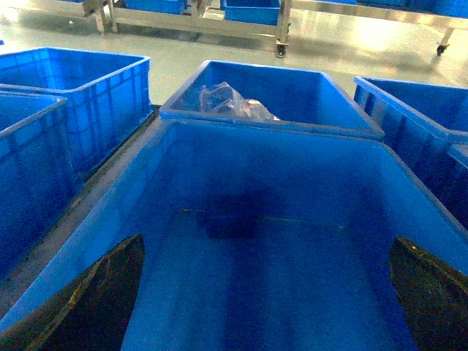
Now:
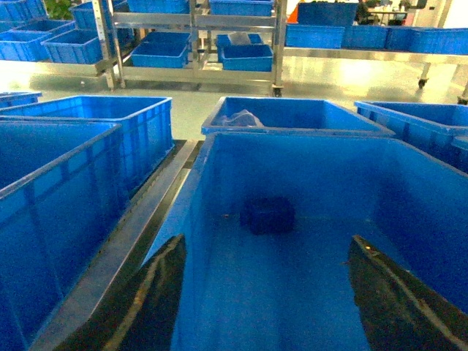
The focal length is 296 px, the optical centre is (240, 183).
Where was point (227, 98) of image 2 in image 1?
[211, 62]
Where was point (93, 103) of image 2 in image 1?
[62, 57]
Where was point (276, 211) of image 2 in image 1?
[235, 216]
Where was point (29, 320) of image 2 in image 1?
out of view
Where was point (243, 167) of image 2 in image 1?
[204, 160]
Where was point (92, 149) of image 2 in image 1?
[15, 137]
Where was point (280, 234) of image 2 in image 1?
[240, 239]
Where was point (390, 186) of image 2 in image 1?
[368, 197]
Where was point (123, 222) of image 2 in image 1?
[70, 212]
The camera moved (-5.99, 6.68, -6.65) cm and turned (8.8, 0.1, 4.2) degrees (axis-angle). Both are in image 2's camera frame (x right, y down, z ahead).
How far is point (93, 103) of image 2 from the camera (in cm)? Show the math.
Same point in image 1: (62, 57)
Lens distortion: small
Without the rotation = (62, 57) rotated by (-8.8, -0.1, -4.2) degrees = (63, 120)
Disparity in x = 63 - 93 = -30 px
Pixels from centre = 63 - 240 = -177 px
Depth = (focal length * move right - pixels from centre * move ahead) / disparity = (296 * (-5.99) - (-177) * (-6.65)) / (-30) = (-1773.04 - 1177.05) / (-30) = -2950.09 / (-30) = 98.3 cm
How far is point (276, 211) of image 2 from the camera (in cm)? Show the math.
Same point in image 1: (235, 216)
Lens distortion: small
Without the rotation = (235, 216) rotated by (-8.8, -0.1, -4.2) degrees = (239, 263)
Disparity in y = 263 - 211 = 52 px
Pixels from centre = 263 - 183 = 80 px
Depth = (focal length * move down - pixels from centre * move ahead) / disparity = (296 * 6.68 - 80 * (-6.65)) / 52 = (1977.28 - (-532)) / 52 = 2509.28 / 52 = 48.3 cm
